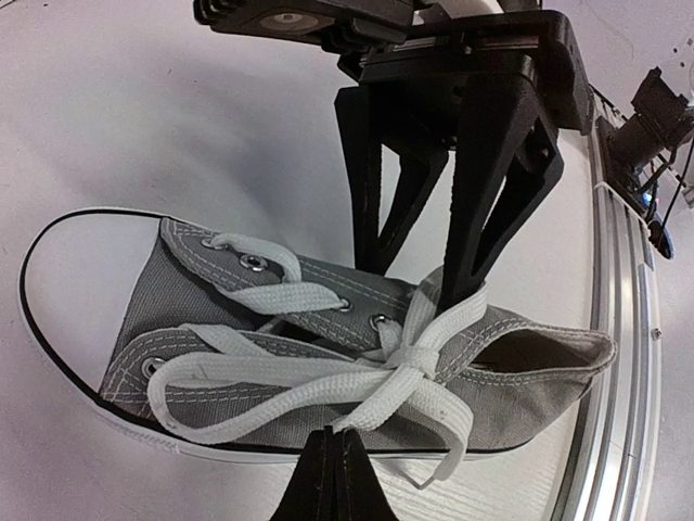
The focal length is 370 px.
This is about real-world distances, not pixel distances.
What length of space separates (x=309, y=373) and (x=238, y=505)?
0.255ft

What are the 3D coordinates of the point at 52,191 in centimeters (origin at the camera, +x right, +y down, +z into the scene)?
(-15.9, -3.5, 16.2)

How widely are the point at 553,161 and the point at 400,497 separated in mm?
160

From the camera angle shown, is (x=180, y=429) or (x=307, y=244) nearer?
(x=180, y=429)

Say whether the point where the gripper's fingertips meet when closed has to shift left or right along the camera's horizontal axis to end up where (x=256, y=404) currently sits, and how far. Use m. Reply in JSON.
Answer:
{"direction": "left", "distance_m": 0.027}

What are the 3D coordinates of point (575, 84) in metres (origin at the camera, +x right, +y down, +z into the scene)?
(0.080, -0.057, 0.097)

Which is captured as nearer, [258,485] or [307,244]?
[258,485]

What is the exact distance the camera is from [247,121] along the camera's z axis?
0.229m

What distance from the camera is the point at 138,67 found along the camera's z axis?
8.91 inches

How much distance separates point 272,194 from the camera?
0.206 meters

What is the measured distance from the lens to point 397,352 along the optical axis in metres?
0.109

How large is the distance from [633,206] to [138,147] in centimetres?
50.1

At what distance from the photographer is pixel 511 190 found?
136 millimetres

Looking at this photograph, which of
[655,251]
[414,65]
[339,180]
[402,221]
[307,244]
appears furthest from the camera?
[655,251]

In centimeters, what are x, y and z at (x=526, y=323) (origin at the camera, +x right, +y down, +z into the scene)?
(7.3, 2.7, 12.9)

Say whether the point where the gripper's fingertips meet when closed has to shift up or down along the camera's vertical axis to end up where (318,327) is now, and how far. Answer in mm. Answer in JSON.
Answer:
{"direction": "up", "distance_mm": 29}

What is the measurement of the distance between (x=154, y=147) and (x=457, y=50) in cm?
17.4

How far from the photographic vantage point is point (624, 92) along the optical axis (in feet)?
1.548

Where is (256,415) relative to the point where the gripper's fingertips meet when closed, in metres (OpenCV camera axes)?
(-0.023, -0.006, 0.003)

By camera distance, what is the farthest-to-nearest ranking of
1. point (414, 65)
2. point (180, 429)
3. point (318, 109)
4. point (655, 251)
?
1. point (655, 251)
2. point (318, 109)
3. point (414, 65)
4. point (180, 429)

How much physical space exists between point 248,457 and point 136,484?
5.0 cm

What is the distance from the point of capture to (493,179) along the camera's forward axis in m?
0.105

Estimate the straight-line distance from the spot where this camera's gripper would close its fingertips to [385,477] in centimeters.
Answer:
7.7

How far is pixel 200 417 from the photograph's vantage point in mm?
107

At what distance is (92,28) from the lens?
236mm

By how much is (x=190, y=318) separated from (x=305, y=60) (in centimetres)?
25.3
